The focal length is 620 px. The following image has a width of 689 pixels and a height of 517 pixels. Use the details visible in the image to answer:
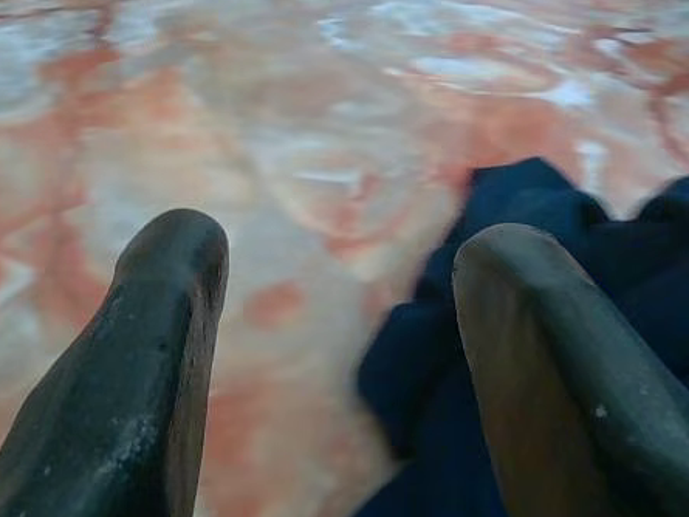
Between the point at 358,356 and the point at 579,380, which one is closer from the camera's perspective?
the point at 579,380

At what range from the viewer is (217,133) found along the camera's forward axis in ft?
1.07

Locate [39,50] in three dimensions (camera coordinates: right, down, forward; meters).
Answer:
(-0.211, -0.144, 0.409)

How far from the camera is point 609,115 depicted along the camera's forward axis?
1.237 feet

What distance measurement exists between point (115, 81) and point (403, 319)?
0.882 ft

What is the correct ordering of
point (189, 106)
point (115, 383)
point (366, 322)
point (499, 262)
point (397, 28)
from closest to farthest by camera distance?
point (115, 383), point (499, 262), point (366, 322), point (189, 106), point (397, 28)

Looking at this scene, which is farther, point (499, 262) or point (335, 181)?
point (335, 181)

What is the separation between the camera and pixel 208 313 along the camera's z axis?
0.275 ft

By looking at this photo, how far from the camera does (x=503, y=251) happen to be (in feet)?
0.30

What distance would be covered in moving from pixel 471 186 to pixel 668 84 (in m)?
0.21

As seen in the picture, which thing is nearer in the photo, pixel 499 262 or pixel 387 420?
pixel 499 262

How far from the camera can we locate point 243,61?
41.0cm

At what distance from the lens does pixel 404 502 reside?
0.17 meters

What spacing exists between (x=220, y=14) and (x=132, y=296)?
0.46 meters

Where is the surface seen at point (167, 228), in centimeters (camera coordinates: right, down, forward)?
(-2.6, -0.4, 9.0)

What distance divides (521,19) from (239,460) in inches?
17.76

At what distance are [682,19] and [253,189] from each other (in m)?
0.45

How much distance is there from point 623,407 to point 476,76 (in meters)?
0.38

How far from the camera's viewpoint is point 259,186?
28.9 centimetres

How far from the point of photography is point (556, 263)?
0.08 m

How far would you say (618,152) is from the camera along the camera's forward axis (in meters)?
0.34

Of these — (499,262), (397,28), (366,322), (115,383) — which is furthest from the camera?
(397,28)

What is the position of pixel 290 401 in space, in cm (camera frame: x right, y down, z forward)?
(-1.7, 4.4, 19.7)
